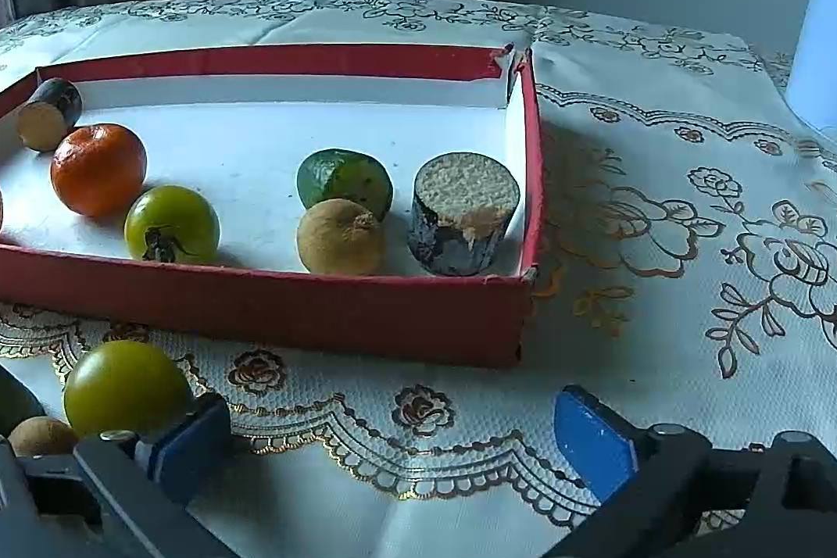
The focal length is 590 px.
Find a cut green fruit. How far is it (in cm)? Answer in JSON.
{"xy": [330, 173], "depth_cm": 21.3}
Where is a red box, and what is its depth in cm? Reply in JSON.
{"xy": [466, 321], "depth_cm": 16.1}
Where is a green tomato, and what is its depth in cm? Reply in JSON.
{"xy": [170, 223], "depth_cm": 18.9}
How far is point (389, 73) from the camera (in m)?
0.309
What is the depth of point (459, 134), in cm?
28.7
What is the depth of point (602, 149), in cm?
28.8
